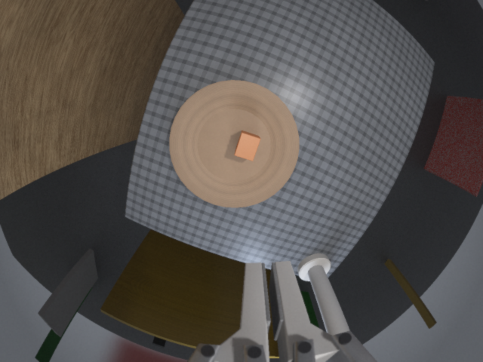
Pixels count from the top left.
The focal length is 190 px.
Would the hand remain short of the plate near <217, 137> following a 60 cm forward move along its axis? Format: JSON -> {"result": false}
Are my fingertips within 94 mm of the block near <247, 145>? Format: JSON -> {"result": false}
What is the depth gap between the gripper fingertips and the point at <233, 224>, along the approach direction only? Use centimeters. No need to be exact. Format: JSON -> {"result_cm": 27}
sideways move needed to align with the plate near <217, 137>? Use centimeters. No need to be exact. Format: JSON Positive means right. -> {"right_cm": -6}
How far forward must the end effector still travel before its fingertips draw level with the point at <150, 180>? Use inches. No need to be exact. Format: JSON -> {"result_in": 11}
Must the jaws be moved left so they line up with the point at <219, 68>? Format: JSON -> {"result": true}
